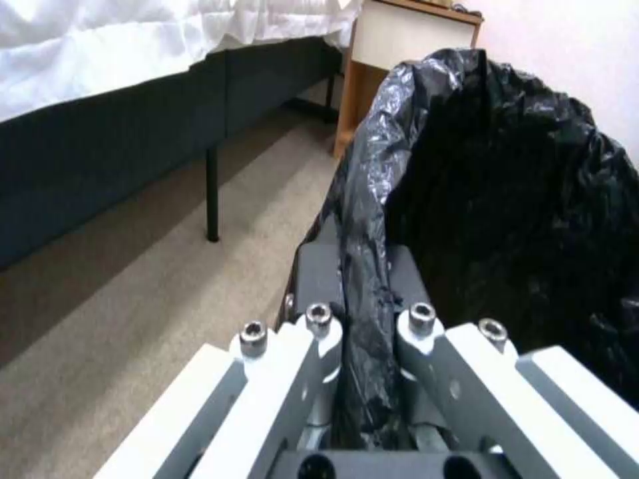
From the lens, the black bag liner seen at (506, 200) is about 19.1 centimeters away.
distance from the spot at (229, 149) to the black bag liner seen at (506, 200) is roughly 104.7 centimeters
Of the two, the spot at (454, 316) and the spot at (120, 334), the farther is the spot at (120, 334).
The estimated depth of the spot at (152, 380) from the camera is 47.9 centimeters.
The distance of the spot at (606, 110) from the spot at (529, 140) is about 149.3 centimeters.
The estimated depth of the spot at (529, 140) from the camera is 17.3 centimeters.
